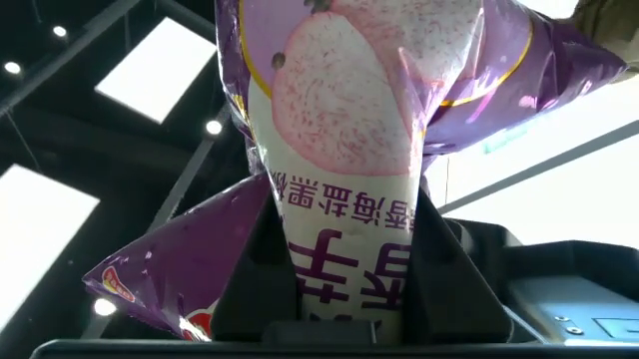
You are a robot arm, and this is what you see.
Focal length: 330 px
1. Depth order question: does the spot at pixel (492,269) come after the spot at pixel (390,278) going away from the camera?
Yes
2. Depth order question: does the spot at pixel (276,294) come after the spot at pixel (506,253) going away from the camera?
No
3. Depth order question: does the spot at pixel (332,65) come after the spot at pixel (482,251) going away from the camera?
No
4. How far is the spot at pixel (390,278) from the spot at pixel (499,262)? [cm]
19.9
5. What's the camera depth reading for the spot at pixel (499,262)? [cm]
23.7
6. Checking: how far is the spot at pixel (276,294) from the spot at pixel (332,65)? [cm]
5.3
